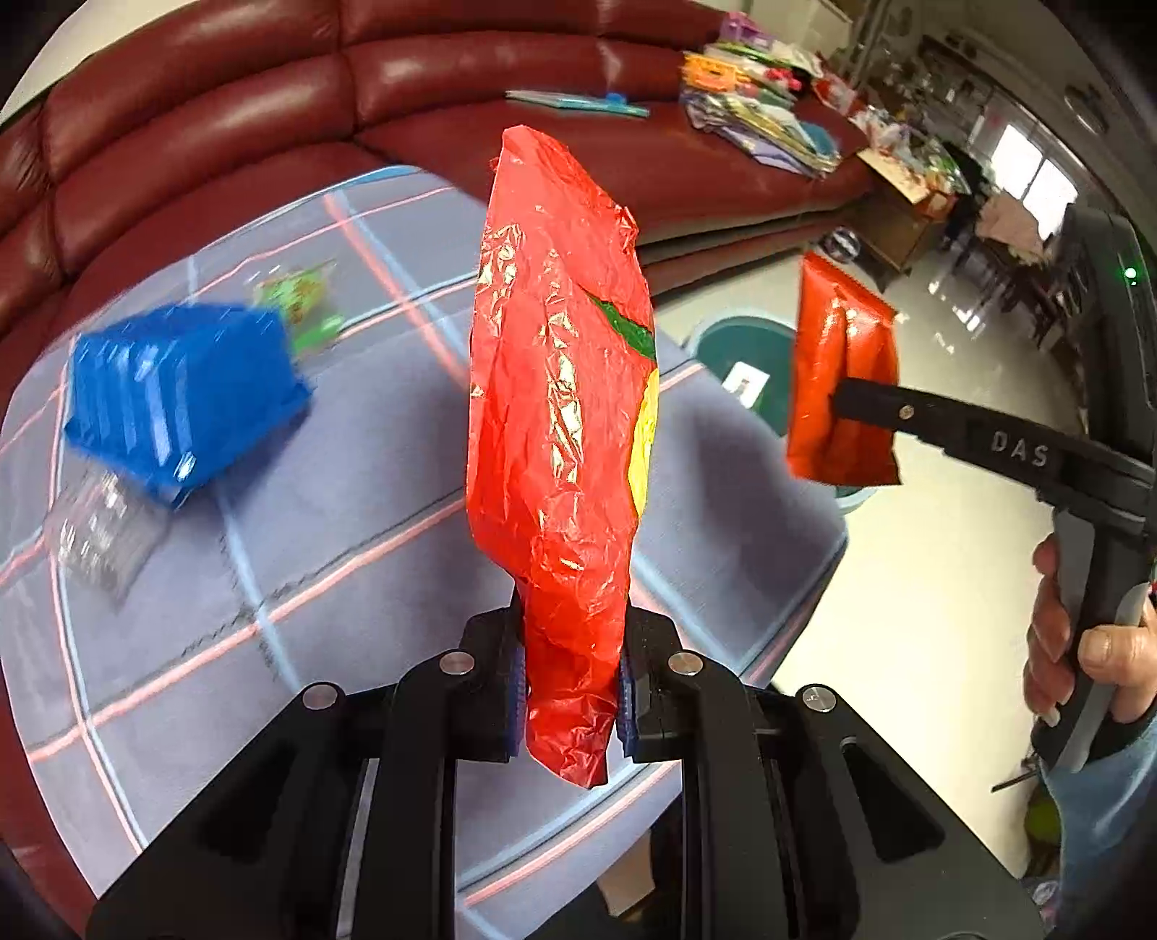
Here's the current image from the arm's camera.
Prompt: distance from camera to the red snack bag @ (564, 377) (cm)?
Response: It's 8.8 cm away.

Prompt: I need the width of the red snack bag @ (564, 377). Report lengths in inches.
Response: 1.5 in

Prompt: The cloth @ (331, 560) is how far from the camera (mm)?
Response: Roughly 192 mm.

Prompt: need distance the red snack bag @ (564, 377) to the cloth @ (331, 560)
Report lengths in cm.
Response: Around 16.7 cm, point to point.

